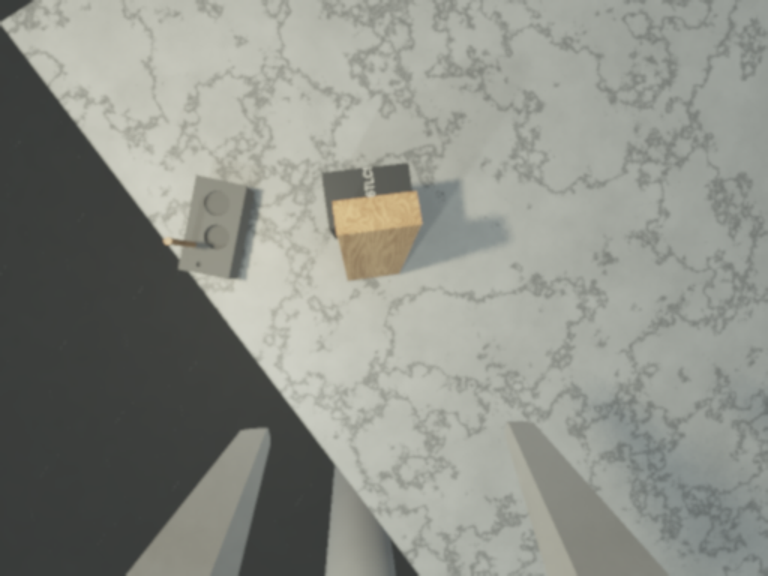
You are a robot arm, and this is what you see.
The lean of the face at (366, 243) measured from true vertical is 12°.
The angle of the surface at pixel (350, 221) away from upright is 78°.
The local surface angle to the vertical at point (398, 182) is 90°.
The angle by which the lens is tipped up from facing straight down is 5°.
